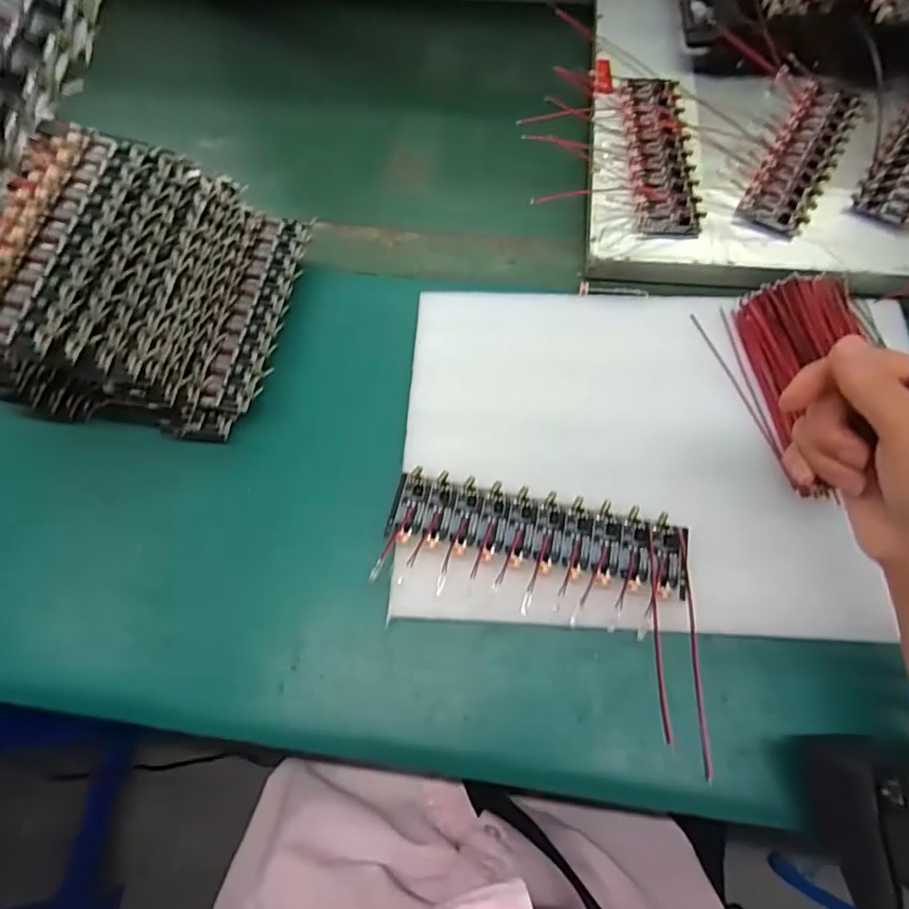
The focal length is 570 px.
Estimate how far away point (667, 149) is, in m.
0.412
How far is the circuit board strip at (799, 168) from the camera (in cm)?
41.2
